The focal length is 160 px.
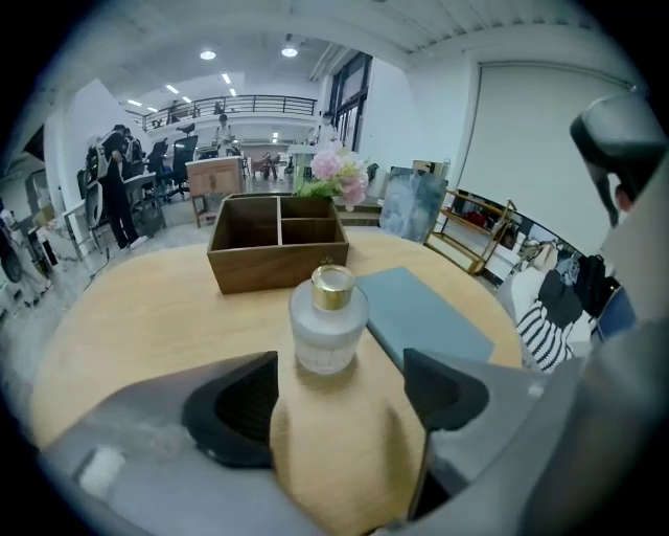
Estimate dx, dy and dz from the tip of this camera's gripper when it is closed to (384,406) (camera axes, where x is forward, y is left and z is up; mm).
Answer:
(13, -37, -78)

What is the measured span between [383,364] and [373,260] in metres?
0.221

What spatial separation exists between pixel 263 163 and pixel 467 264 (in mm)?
5365

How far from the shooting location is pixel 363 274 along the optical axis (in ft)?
0.922

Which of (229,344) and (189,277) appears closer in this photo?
(229,344)

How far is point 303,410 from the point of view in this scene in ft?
0.374

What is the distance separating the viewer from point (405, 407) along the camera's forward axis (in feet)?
0.398

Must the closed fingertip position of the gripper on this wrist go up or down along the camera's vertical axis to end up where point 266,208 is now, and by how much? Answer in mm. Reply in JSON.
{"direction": "up", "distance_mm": 160}

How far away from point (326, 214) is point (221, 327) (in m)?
0.248

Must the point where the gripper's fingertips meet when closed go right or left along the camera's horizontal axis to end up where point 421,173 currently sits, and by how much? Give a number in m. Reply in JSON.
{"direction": "right", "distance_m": 0.796}

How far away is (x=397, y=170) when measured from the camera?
1484 mm

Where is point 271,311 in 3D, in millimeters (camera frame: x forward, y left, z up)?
(198, 88, -54)

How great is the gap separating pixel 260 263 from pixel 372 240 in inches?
12.29

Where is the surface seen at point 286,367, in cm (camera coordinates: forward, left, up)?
(14.5, 5.2, -10.0)

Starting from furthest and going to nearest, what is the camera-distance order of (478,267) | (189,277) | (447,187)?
(447,187) > (478,267) > (189,277)

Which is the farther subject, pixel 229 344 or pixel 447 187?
pixel 447 187

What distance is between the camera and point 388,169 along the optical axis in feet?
7.216

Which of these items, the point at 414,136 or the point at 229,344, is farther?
the point at 414,136

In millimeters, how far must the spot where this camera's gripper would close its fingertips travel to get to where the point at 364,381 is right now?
72

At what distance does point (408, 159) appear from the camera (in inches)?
72.02

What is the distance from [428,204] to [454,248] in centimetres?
54.9

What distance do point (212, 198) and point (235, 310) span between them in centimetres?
218.5

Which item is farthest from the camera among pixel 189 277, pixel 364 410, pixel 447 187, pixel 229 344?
pixel 447 187

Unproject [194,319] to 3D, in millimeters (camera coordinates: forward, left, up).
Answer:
(163, 190, -65)

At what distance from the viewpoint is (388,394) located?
0.133m

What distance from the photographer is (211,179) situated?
1.230 m

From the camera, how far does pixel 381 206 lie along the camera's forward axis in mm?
2219
